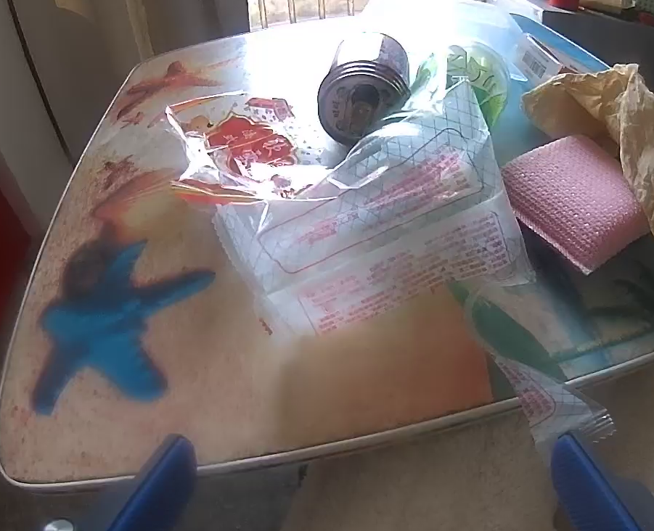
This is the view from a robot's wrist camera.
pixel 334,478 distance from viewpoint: 177 mm
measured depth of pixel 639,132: 163 mm
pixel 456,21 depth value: 345 mm
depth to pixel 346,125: 304 mm
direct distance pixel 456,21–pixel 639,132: 242 mm
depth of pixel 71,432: 191 mm
